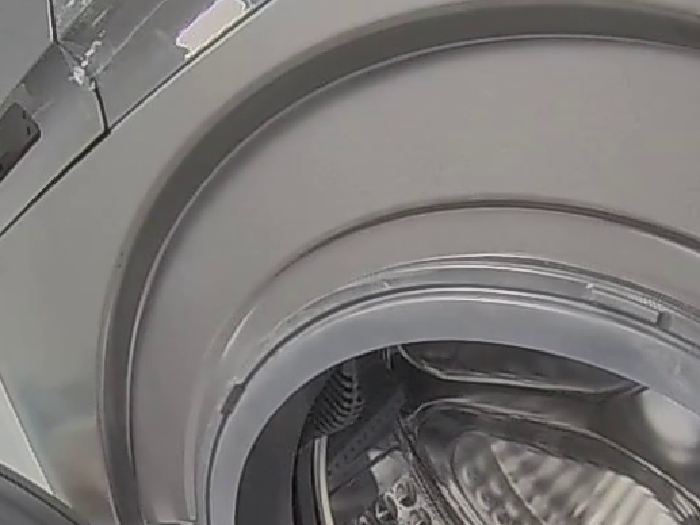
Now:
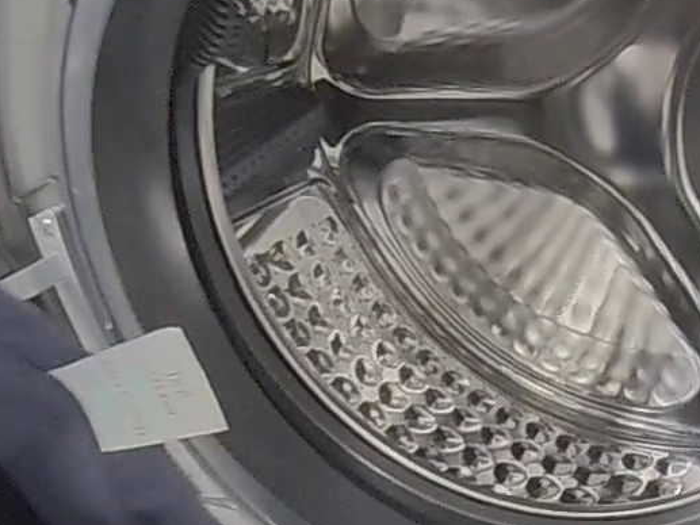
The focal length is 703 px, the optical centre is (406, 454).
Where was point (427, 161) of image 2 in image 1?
[500, 435]
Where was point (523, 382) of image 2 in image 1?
out of view
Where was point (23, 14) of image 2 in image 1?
[167, 394]
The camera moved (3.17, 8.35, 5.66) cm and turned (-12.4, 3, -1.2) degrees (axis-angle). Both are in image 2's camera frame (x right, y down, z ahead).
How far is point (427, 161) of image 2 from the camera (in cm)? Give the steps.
Match in image 1: (500, 435)
Lens distortion: too large to triangulate
Estimated depth: about 49.8 cm
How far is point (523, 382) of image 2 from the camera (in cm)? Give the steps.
Match in image 1: out of view, so can't triangulate
Estimated depth: about 51.0 cm
